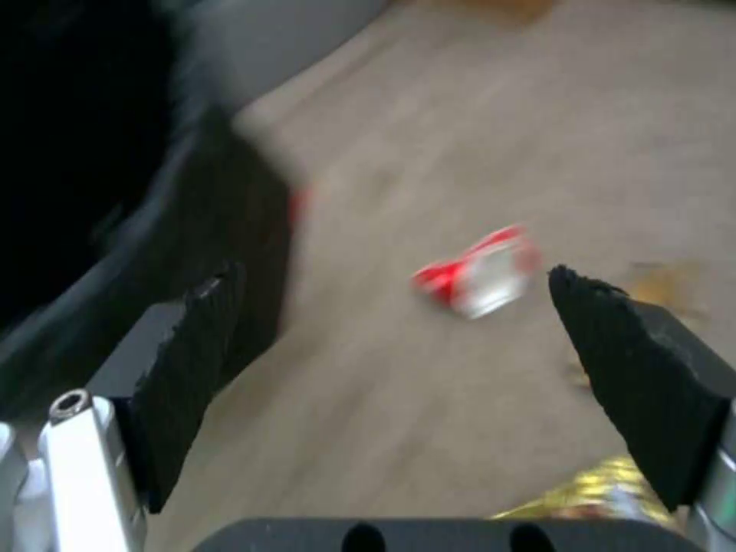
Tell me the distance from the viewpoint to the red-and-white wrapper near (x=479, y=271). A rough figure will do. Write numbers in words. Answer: twenty-one inches
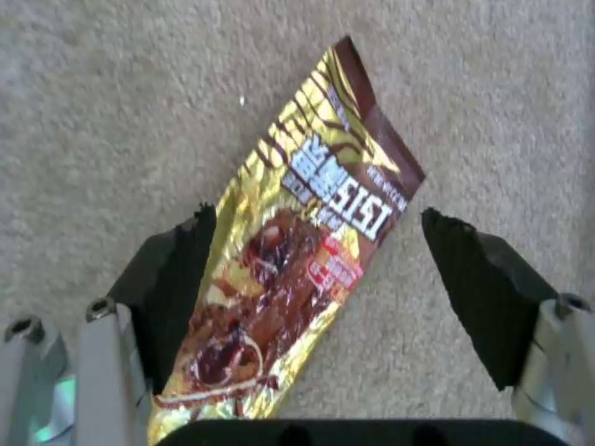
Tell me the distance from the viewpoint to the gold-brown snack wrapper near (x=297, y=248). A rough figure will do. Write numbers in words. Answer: five inches
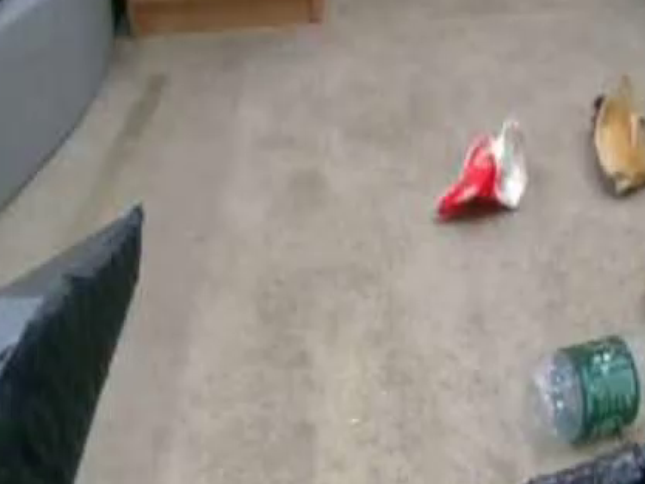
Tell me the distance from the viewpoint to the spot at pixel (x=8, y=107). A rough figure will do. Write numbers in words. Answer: forty-two inches
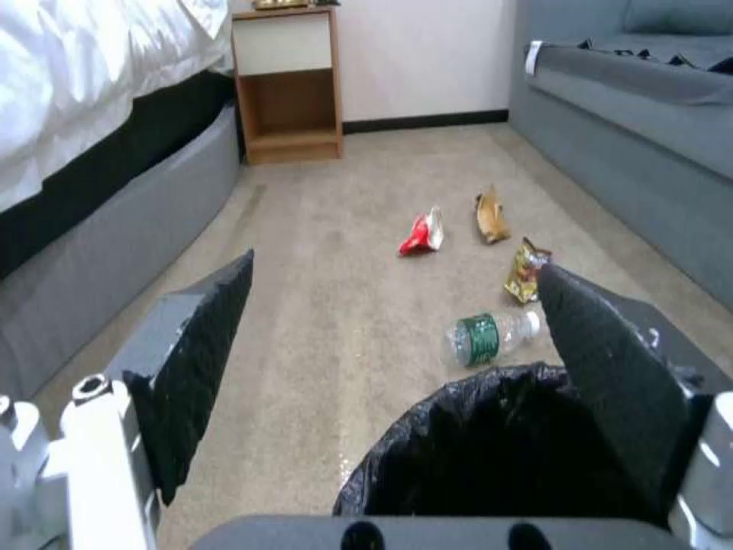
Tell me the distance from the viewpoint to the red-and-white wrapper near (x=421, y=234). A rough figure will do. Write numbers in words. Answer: thirty-seven inches
